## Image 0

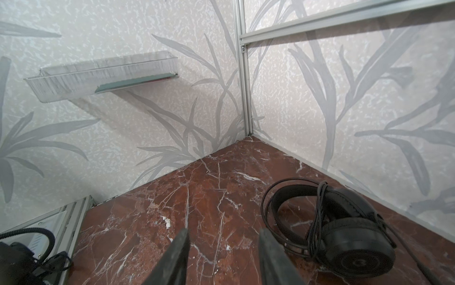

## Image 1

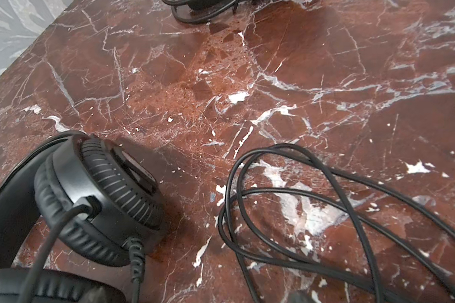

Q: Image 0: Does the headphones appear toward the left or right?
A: right
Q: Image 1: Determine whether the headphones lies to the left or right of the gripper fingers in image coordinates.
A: left
